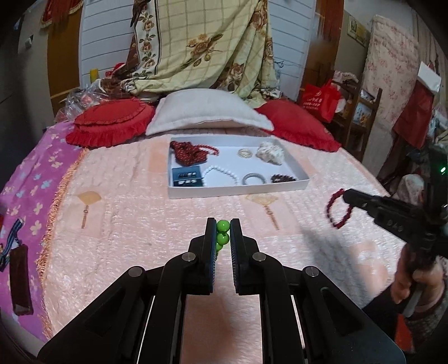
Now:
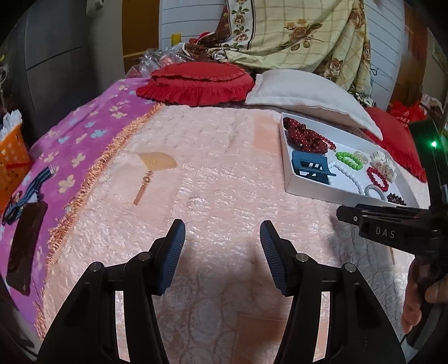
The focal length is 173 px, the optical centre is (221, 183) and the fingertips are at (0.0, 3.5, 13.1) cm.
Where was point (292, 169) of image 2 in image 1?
[171, 182]
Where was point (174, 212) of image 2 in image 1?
[104, 227]
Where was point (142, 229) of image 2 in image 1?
[90, 241]
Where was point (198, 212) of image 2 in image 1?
[116, 223]
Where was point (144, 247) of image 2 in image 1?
[92, 250]
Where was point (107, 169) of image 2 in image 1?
[60, 210]
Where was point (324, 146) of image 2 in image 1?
[202, 155]
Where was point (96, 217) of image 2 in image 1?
[63, 242]
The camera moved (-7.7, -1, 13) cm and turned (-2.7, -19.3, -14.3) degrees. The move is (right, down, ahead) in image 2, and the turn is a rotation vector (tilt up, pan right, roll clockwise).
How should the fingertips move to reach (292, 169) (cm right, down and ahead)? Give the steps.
In image 1: (171, 182)
Lens distortion: too large to triangulate
Estimated depth ≈ 20.4 cm
Right of the camera ≈ 8.8 cm
Down from the camera ≈ -1.7 cm
From the fingertips = (right, down, depth) − fingertips = (8.8, -1.7, 20.4) − (0.0, 3.5, 13.1) = (8.8, -5.2, 7.3) cm
Between the fingers? no
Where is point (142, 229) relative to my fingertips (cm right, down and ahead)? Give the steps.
In image 1: (90, 241)
Lens distortion: too large to triangulate
Estimated depth ≈ 16.9 cm
Right of the camera ≈ -8.6 cm
Down from the camera ≈ 5.0 cm
From the fingertips = (right, down, depth) − fingertips = (-8.6, 5.0, 16.9) − (0.0, 3.5, 13.1) = (-8.6, 1.5, 3.8) cm
Between the fingers? no
